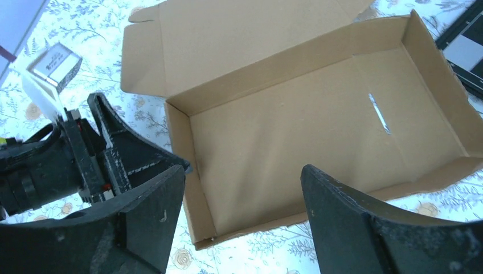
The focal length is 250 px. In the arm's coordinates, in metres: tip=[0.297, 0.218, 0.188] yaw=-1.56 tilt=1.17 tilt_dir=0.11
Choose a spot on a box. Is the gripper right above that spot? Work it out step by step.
Box: at (297, 88)
Where the gripper would land: (278, 192)
Error right in the image: about 0.034 m
Error up in the image: about 0.144 m
Image right, in the arm's axes = (cos(yaw), sin(yaw)) = (cos(-1.56), sin(-1.56)) = (0.011, -1.000)
Image up, in the arm's axes = (-sin(yaw), cos(yaw)) = (1.000, 0.011)
Move = error right * image right + error up * image up = 0.034 * (0.011, -1.000) + 0.144 * (1.000, 0.011) = (0.144, -0.032) m
Goal = tip + move = (0.297, 0.218) + (0.144, -0.032) = (0.441, 0.186) m
Length of the move = sqrt(0.144^2 + (-0.032)^2) = 0.148 m
Lined up (within 0.02 m)? 0.148 >= 0.02, so no
